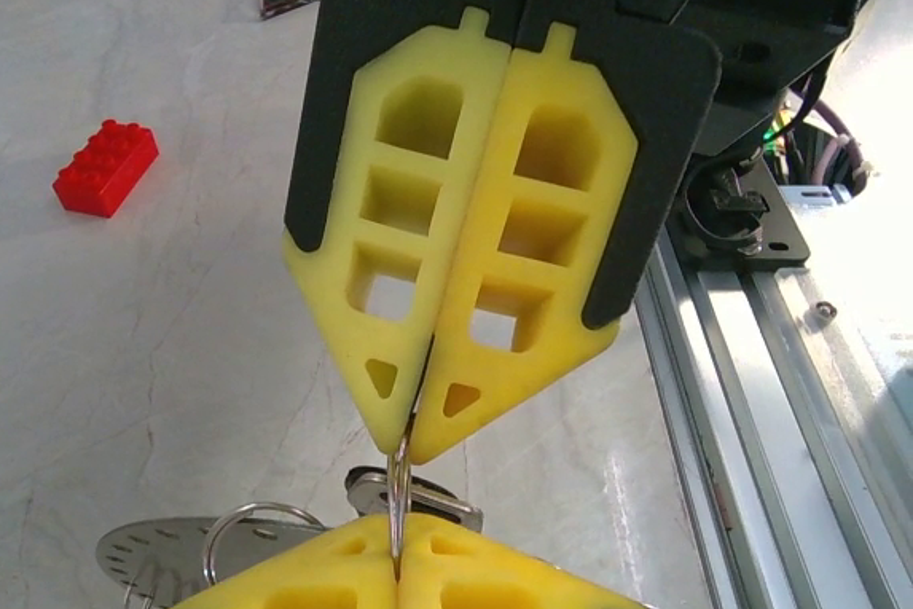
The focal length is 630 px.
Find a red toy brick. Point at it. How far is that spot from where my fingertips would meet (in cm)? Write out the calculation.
Where the fingertips would meet: pixel (399, 553), depth: about 9.3 cm
Red toy brick: pixel (107, 169), depth: about 36.6 cm
Forward = object depth - fingertip depth = 36.6 - 9.3 = 27.3 cm
Right of the fingertips: about -16.9 cm
Down from the fingertips: about -12.1 cm
Straight-line distance = sqrt(forward^2 + right^2 + down^2) = sqrt(27.3^2 + (-16.9)^2 + (-12.1)^2) = 34.3 cm
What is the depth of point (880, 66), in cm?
47.2
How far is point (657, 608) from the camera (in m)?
0.237
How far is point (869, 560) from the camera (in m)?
0.249
